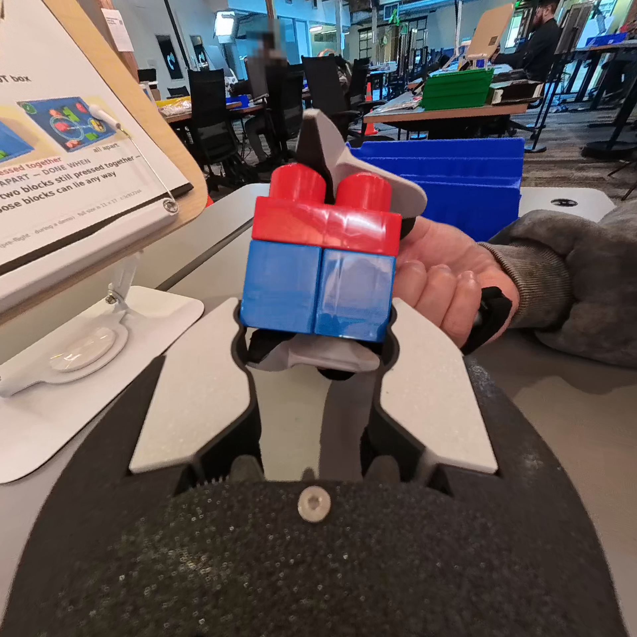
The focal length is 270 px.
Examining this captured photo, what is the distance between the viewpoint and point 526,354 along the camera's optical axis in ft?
0.775

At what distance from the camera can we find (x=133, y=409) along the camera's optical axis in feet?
0.233

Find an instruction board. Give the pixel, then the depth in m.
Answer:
(69, 144), 0.203 m

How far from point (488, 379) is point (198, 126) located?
3083mm

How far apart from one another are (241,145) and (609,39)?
5319mm

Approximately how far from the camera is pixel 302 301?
0.112 m

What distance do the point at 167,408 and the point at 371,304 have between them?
0.081 m

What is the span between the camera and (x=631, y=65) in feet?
11.823

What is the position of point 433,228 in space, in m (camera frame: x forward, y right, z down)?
(0.187, 0.080, -0.063)

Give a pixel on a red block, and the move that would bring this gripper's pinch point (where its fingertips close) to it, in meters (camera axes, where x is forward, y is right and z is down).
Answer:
[327,224], offset (-0.029, 0.005, -0.031)

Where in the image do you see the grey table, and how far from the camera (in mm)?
[551, 431], 187 mm

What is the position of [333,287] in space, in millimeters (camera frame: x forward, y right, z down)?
(113, 7, -13)

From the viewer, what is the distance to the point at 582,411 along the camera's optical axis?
0.195 meters

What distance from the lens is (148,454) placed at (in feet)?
0.199

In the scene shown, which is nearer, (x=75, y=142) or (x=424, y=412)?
(x=424, y=412)

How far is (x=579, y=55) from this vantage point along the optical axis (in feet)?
13.193

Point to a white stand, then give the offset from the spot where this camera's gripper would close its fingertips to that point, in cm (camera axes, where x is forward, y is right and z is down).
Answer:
(86, 344), offset (15.0, -25.4, 3.9)

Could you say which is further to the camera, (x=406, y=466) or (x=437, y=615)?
(x=406, y=466)

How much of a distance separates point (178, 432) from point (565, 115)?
21.005ft

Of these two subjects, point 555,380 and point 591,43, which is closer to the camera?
point 555,380

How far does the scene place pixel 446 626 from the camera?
0.037m

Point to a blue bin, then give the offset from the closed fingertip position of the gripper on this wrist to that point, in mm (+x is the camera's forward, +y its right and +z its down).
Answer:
[465, 186], offset (130, 152, -126)
